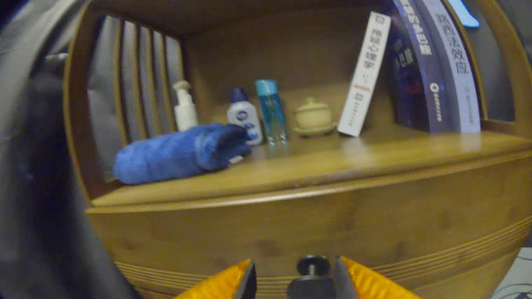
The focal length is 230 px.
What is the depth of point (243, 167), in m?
0.257
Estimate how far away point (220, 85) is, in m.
0.484
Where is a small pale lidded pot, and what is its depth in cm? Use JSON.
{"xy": [313, 116], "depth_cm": 40.1}
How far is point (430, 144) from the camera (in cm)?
21.1
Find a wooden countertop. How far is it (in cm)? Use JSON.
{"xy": [333, 163], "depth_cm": 20.4}
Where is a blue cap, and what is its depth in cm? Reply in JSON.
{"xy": [238, 95], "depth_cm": 43.6}
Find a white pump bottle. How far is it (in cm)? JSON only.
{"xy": [183, 108], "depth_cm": 41.2}
